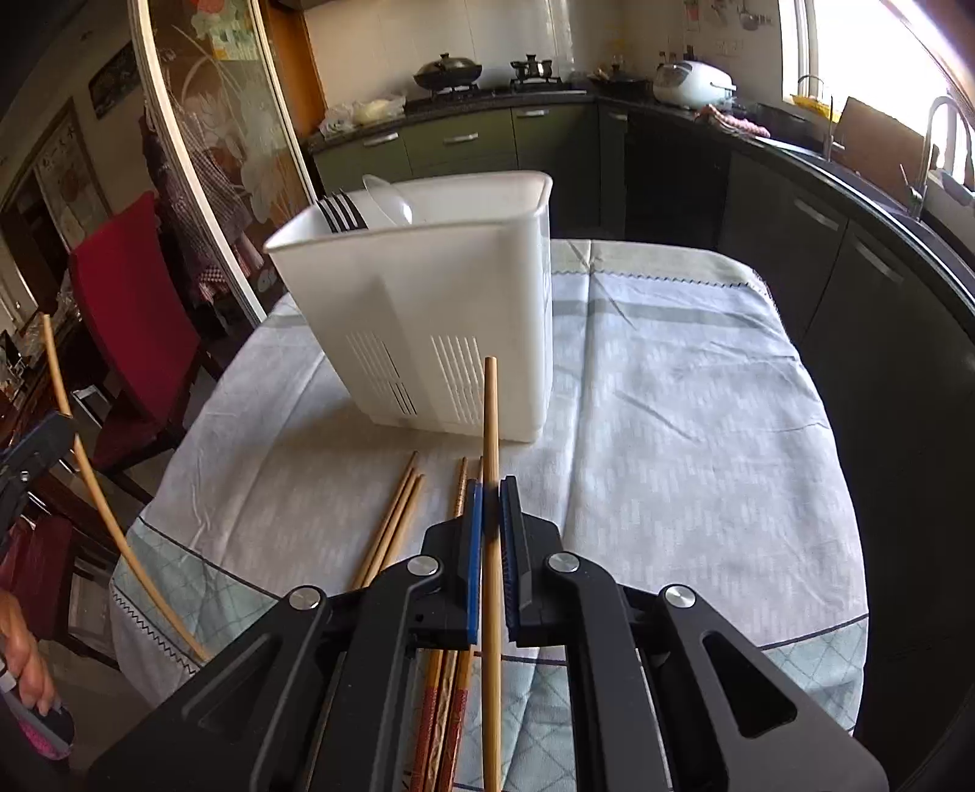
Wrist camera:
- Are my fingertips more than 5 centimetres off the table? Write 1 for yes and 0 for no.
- 1
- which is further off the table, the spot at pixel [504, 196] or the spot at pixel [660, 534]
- the spot at pixel [504, 196]
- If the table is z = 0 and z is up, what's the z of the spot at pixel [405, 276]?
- 13.1 centimetres
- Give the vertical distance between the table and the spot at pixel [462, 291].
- 12.2 centimetres
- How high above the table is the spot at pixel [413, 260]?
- 13.9 centimetres
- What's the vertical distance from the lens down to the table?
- 21.1 centimetres
